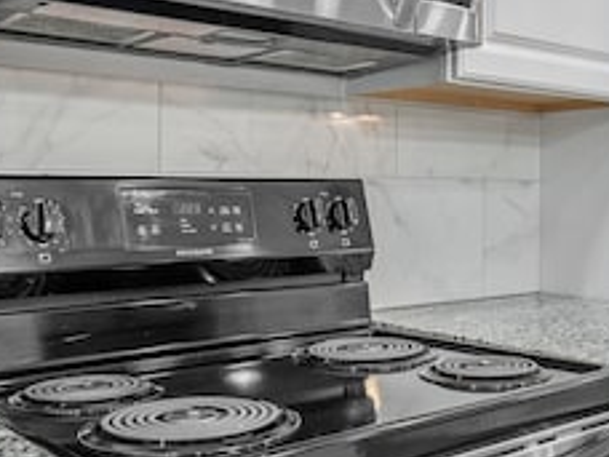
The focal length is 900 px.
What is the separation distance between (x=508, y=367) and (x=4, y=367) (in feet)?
2.34

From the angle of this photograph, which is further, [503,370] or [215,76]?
[215,76]

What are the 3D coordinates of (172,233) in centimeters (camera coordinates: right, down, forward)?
(-21, 1, 147)

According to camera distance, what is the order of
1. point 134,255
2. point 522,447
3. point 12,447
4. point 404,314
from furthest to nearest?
point 404,314, point 134,255, point 522,447, point 12,447

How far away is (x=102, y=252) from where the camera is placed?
1393 millimetres

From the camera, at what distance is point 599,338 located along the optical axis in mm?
1567

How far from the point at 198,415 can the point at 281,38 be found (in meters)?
0.67

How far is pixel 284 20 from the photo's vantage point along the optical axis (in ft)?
4.47

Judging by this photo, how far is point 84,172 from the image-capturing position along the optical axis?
1.51 m

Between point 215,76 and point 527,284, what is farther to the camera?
point 527,284

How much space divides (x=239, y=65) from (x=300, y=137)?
206mm

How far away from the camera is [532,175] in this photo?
220cm

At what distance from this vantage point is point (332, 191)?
1694 mm

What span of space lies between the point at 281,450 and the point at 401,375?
42 cm

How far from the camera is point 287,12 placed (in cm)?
131

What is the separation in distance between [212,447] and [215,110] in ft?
2.83

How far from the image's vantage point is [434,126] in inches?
78.8

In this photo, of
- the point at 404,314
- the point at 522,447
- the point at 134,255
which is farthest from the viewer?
the point at 404,314

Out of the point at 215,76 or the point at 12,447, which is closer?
the point at 12,447

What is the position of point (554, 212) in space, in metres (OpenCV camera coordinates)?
(0.62, -0.04, 2.18)

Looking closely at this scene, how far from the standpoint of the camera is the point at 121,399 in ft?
3.78

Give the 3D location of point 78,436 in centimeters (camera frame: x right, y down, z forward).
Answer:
(-23, 22, 97)

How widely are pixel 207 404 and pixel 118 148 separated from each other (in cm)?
60
